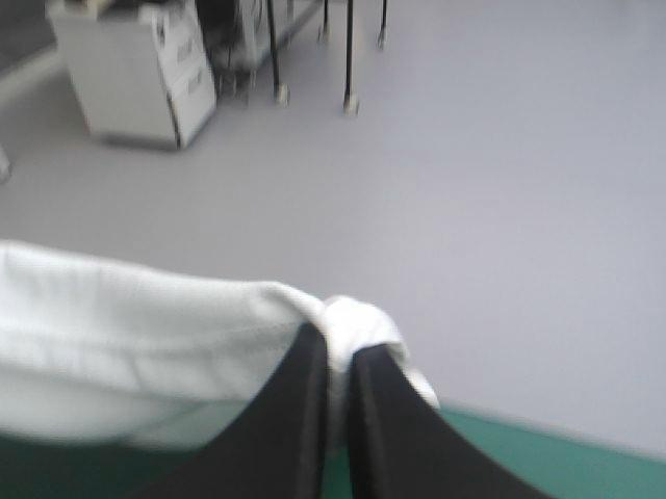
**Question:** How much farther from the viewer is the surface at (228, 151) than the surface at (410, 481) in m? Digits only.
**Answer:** 2.13

